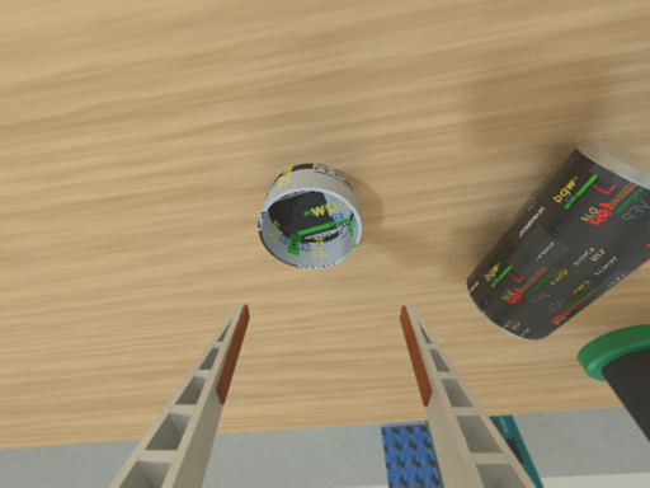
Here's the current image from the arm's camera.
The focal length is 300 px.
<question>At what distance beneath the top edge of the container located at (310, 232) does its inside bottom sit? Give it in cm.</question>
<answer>2.9</answer>
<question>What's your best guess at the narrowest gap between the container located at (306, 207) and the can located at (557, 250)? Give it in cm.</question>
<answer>9.8</answer>
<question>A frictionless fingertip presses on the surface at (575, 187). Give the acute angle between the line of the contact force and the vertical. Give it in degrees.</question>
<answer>82</answer>
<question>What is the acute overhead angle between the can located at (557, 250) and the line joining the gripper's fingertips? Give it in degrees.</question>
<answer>75</answer>
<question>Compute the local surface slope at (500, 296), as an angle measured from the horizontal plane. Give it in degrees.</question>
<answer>60</answer>
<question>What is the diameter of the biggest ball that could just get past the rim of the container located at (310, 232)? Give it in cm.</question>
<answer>6.0</answer>
